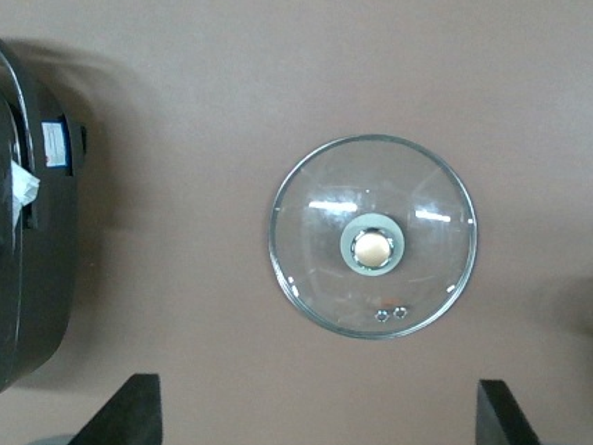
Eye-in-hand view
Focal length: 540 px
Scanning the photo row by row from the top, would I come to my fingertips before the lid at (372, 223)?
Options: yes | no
no
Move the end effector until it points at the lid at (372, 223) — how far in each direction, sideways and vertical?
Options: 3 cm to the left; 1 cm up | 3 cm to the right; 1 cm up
3 cm to the right; 1 cm up
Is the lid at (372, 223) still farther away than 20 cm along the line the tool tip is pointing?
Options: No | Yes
Yes
